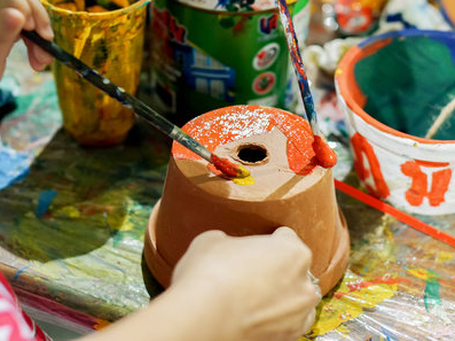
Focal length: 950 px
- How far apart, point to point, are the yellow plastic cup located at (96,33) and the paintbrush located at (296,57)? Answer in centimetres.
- 13.0cm
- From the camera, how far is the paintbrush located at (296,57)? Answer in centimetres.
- 53.4cm
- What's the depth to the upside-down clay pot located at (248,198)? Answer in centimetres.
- 49.9cm
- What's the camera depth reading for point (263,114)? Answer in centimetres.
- 55.4cm
